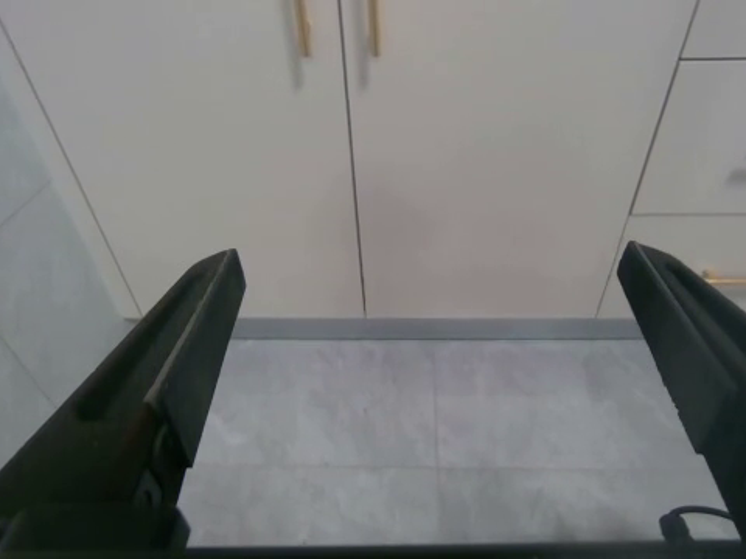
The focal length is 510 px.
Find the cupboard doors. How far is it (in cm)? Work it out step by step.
Location: (505, 156)
Opposite edges: (355, 158), (644, 158)
Size in pixels = 644 - 355 = 289 px
Actual size ≈ 40.3 cm
Distance from the camera = focal length × actual size / size in pixels = 510 × 40.3 / 289 = 71.1 cm
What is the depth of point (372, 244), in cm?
80.6
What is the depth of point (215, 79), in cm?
63.0
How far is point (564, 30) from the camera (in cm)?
59.2
